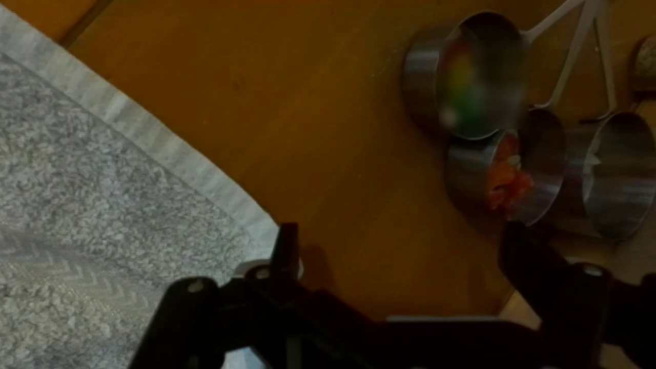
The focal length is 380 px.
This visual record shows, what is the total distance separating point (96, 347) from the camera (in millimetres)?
156

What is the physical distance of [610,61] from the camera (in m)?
0.289

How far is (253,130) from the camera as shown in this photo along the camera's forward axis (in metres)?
0.168

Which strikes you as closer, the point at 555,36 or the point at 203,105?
the point at 203,105

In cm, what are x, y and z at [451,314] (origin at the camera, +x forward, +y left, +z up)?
(26.3, -8.4, -8.9)

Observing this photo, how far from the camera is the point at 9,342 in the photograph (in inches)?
5.55

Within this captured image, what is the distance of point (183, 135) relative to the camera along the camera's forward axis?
0.507ft

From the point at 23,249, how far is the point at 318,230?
121 mm

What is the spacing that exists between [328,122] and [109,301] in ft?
0.405

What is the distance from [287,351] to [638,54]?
36.4cm

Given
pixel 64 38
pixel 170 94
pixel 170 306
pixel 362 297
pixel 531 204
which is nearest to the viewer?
pixel 170 306

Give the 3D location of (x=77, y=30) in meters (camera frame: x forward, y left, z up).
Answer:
(0.129, 0.087, 0.054)

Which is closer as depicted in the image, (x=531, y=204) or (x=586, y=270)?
(x=586, y=270)

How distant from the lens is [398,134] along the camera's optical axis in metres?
0.209

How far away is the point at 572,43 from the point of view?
0.265 m

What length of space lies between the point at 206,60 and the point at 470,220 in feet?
0.632

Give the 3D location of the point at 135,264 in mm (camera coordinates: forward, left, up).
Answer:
(156, 81, -32)

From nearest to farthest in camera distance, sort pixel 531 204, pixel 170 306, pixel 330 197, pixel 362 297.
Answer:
pixel 170 306, pixel 330 197, pixel 362 297, pixel 531 204

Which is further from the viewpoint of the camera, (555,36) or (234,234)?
(555,36)

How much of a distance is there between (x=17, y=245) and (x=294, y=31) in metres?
0.136

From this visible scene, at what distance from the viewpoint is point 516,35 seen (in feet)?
0.637

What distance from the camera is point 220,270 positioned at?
0.174 m
